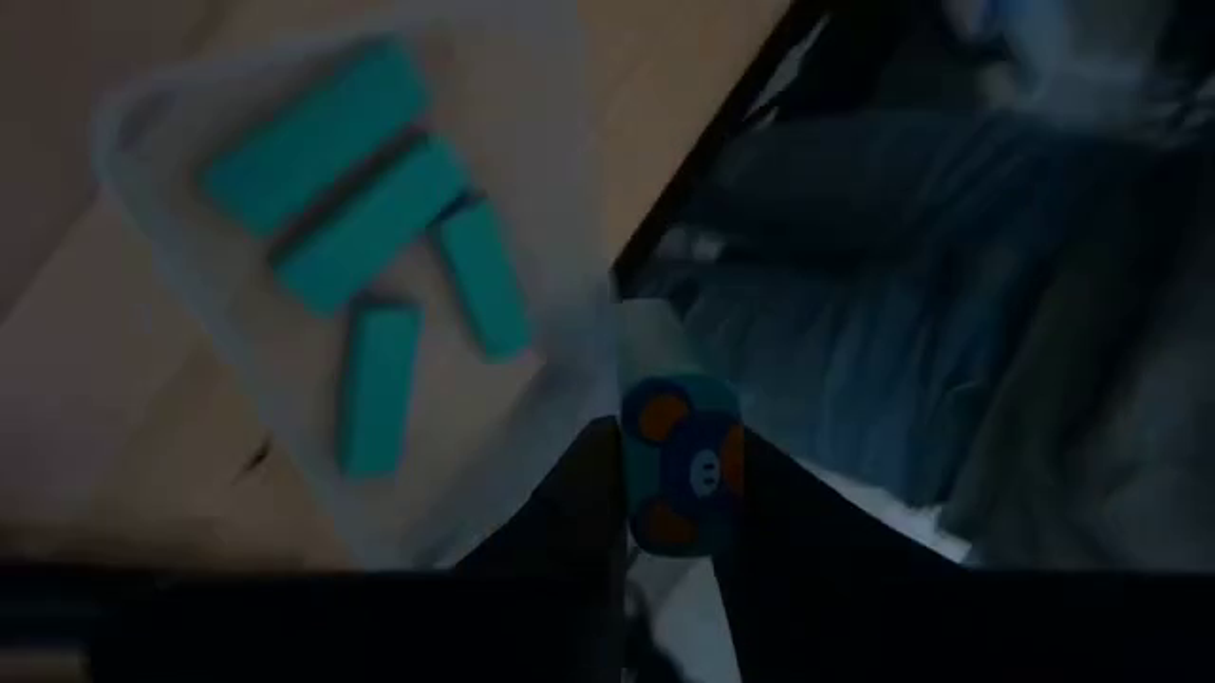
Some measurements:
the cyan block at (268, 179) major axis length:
0.08 metres
